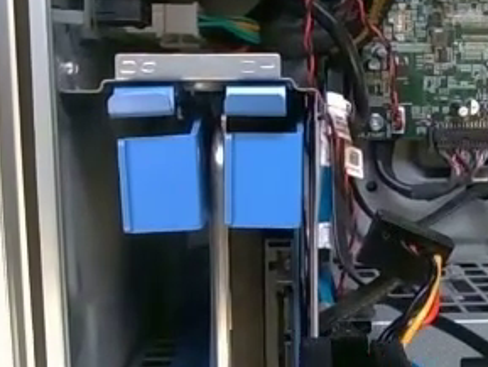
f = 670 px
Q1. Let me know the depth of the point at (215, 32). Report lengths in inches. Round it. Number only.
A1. 10

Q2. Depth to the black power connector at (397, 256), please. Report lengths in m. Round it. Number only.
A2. 0.18

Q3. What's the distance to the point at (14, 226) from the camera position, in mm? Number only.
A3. 361

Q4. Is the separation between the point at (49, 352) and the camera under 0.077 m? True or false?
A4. False

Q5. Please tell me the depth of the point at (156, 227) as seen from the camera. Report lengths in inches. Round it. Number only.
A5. 7

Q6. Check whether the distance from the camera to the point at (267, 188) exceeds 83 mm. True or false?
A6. True

